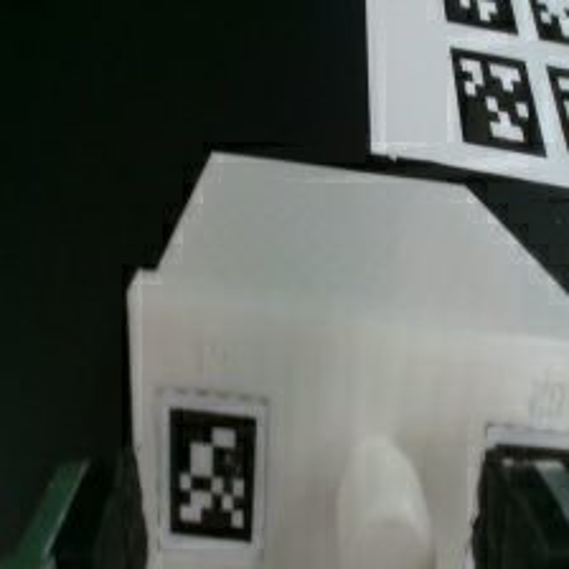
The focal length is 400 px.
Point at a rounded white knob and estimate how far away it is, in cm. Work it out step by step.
Pixel: (384, 519)
Edges: (339, 504), (425, 504)
Apparent size = 425 - 339 = 86 px
Actual size: about 1.7 cm
Distance = focal length * actual size / apparent size = 400 * 1.7 / 86 = 7.9 cm
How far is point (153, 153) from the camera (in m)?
0.21
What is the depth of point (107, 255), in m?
0.18
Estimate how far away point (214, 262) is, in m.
0.10
